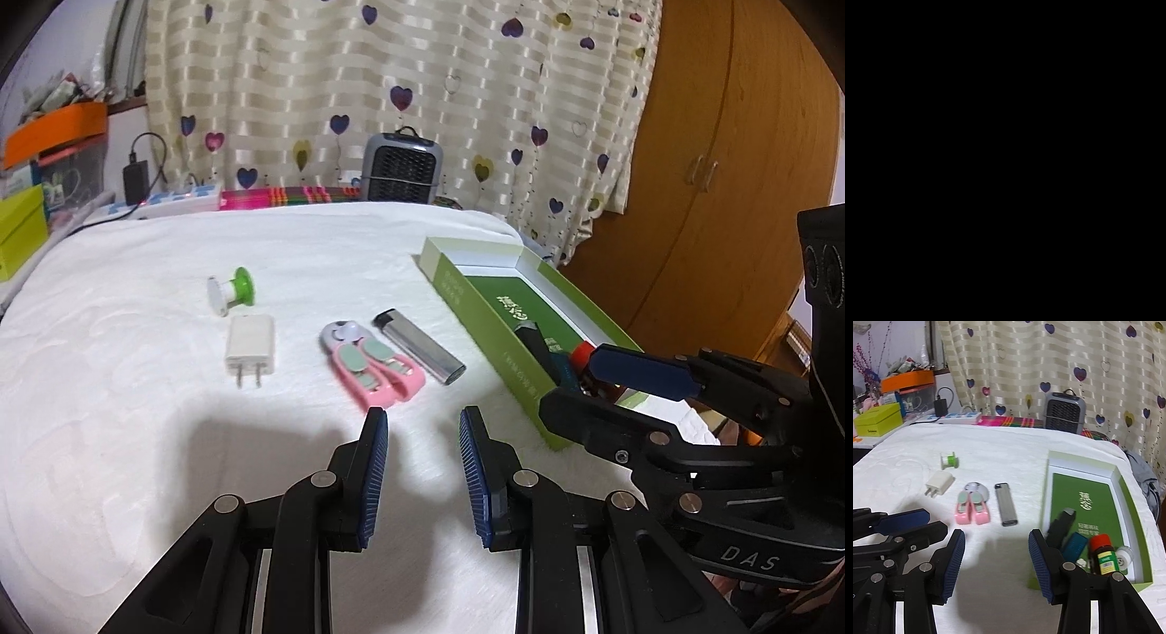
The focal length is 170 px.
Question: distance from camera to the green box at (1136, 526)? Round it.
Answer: approx. 7 inches

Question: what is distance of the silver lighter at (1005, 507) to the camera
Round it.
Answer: approx. 9 inches

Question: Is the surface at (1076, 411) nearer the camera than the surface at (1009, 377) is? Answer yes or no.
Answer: yes

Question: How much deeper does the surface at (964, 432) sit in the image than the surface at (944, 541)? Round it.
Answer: approx. 10 inches

